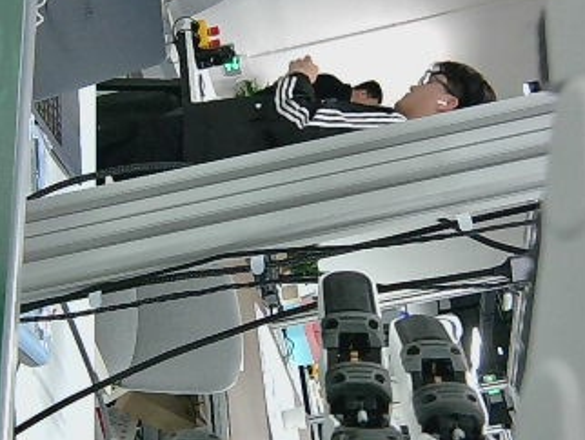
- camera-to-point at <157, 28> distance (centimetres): 119.9
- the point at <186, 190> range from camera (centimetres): 52.7
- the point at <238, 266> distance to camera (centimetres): 60.7
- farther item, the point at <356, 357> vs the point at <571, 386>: point at <356, 357>
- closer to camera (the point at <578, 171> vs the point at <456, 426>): point at <578, 171>
